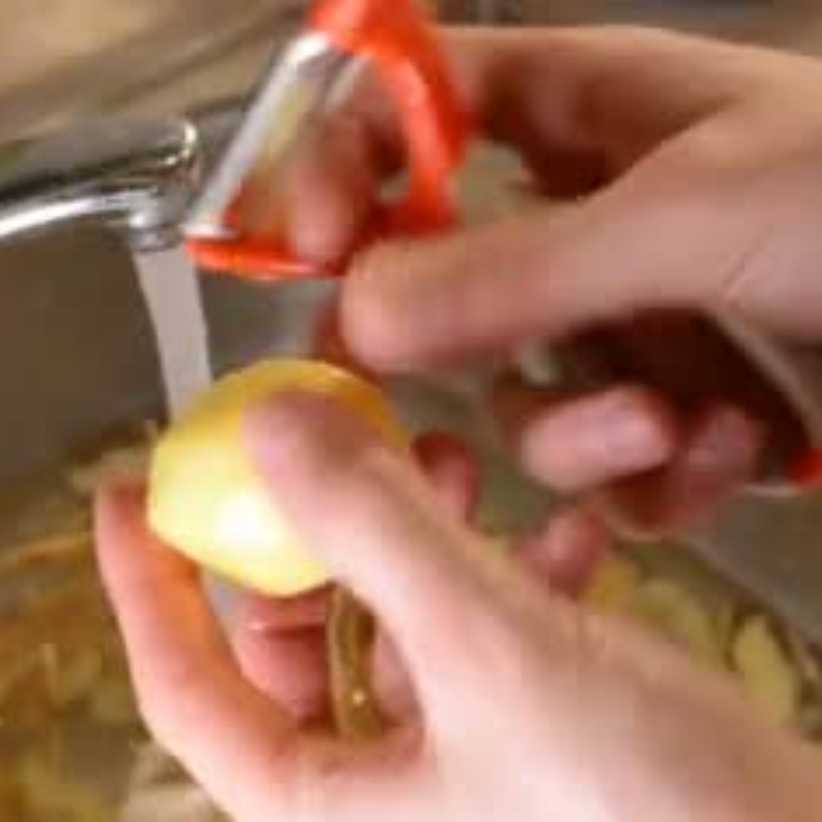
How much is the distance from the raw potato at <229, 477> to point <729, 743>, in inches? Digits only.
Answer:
6.5
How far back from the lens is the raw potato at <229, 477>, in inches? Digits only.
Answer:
33.3
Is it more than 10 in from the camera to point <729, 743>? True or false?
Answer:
true
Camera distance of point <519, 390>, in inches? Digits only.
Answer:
36.3
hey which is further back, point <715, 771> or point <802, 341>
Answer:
point <802, 341>
